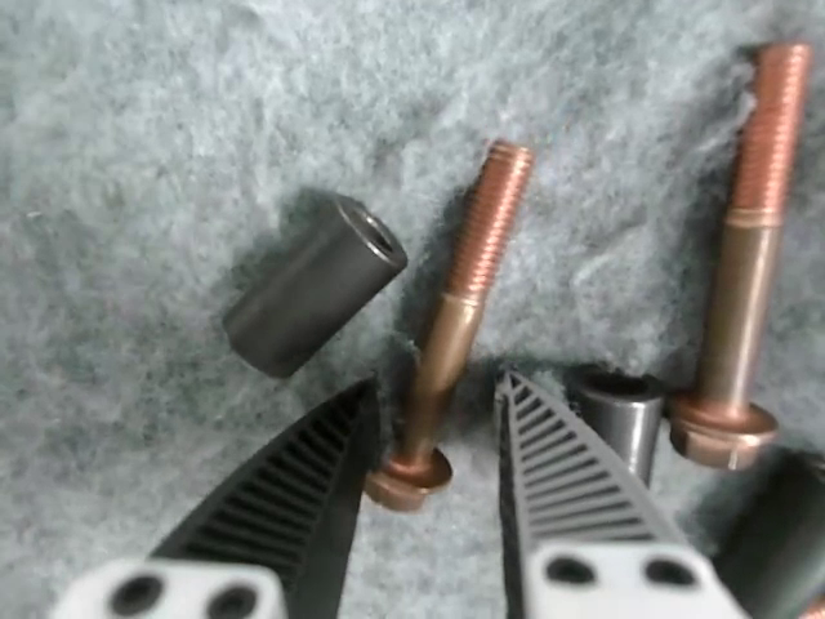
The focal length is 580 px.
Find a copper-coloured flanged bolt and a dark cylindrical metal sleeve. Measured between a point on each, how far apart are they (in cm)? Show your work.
Copper-coloured flanged bolt: at (417, 471), depth ≈ 11.8 cm
Dark cylindrical metal sleeve: at (351, 257), depth ≈ 10.0 cm
Gap across the image ≈ 4.3 cm
Depth gap = 11.8 - 10.0 = 1.8 cm
Straight-line distance = √(gap across the image² + depth gap²) = √(4.3² + 1.8²) = 4.7 cm
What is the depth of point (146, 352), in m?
0.124
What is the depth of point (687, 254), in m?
0.108
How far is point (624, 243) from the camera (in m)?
0.108
